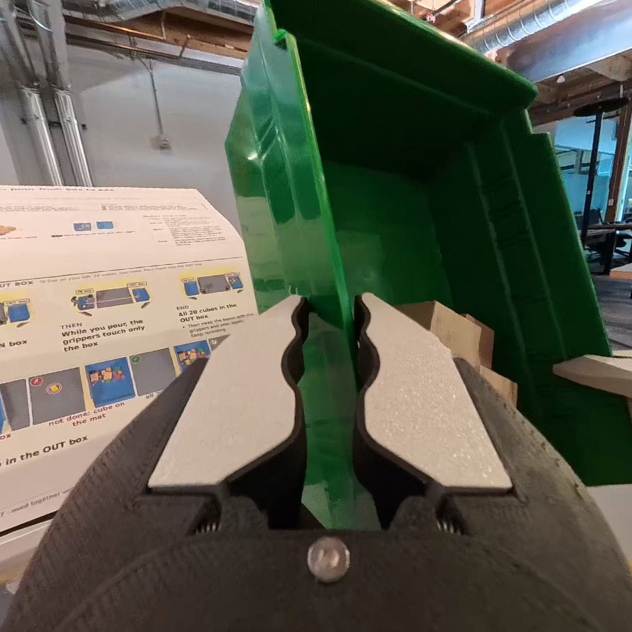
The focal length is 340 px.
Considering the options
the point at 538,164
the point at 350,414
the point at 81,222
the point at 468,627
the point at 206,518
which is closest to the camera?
the point at 468,627

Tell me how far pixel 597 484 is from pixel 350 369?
21.9cm

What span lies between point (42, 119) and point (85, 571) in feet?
14.836

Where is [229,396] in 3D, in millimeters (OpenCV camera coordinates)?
(-21, 19, 82)

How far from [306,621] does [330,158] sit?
26.1 cm

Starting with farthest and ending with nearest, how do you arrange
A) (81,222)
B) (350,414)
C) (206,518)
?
(81,222)
(350,414)
(206,518)

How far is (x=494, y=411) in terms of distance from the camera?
75 mm

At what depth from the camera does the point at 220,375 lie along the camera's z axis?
88mm

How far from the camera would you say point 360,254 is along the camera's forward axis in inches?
9.59

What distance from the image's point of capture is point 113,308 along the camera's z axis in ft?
1.009

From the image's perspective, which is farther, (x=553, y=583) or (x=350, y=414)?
(x=350, y=414)

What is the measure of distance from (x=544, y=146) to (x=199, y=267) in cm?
31.8

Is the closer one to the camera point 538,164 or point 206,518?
point 206,518

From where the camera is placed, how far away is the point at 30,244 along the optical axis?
1.086 ft

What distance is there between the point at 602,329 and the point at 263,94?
250mm

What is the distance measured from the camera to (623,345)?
248.3 cm

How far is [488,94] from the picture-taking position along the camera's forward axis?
23.5 centimetres

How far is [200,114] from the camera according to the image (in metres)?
4.187

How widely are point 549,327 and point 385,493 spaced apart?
230 mm

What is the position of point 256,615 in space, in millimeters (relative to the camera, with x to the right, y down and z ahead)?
(-8, 39, 43)

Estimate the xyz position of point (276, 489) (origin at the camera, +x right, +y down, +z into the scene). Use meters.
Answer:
(-0.008, 0.037, 0.071)

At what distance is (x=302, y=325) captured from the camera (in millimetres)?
121

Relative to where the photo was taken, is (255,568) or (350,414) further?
(350,414)
